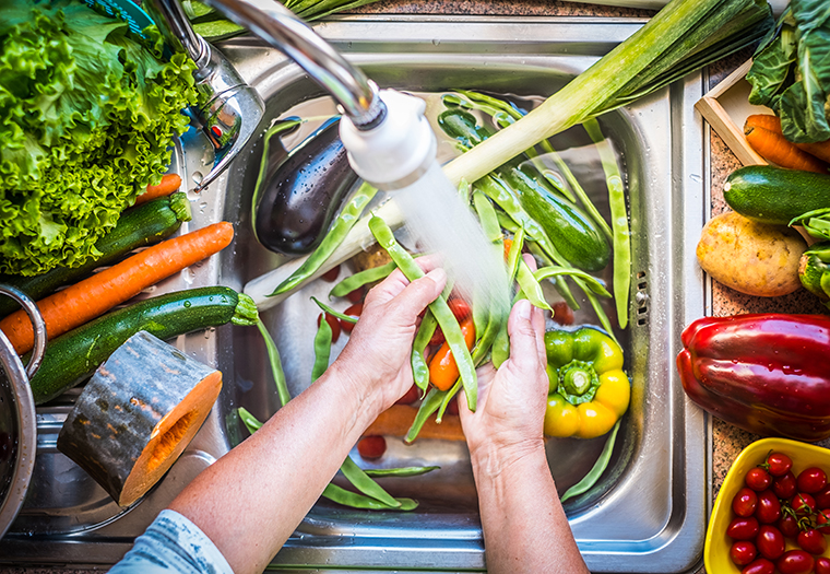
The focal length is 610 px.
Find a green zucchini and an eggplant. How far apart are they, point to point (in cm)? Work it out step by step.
Green zucchini: pixel (131, 321), depth ≈ 49.7 cm
Eggplant: pixel (301, 191), depth ≈ 53.0 cm
Gap in the image plane ≈ 17.3 cm
Depth gap = 53.0 - 49.7 = 3.3 cm
Distance = √(gap in the image plane² + depth gap²) = √(17.3² + 3.3²) = 17.6 cm
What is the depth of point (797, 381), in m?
0.45
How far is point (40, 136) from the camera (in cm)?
38.2
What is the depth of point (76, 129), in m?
0.39
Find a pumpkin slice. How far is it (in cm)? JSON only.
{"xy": [139, 414], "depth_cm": 43.3}
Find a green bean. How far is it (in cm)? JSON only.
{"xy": [616, 222], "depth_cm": 53.5}
